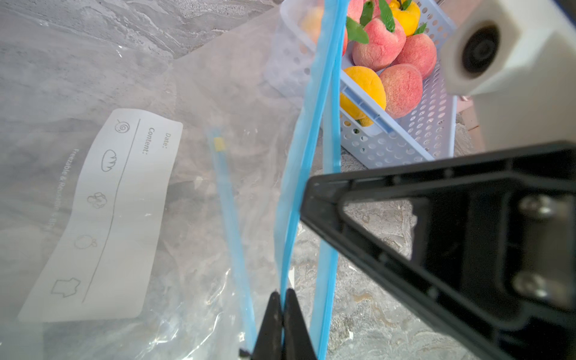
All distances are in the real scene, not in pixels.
Q1. Please estimate how far point <448, 44> lies from point <256, 184>.
A1. 17.6 cm

Q2. Please estimate how far point <464, 69> lies from point <50, 181>.
A2. 27.1 cm

Q3. Please estimate how far point <212, 304> lies from point <60, 112>.
A3. 19.5 cm

Q4. Figure out the depth difference between point <419, 23> and the closer point <256, 184>
A4. 14.8 cm

Q5. hey which is further back, point <448, 44> or point <60, 112>
A5. point <60, 112>

Q6. So which is further, point <464, 69> or point <50, 181>?
A6. point <50, 181>

Q7. How far is point <212, 304> from me, looking through this camera?
A7. 17.5 cm

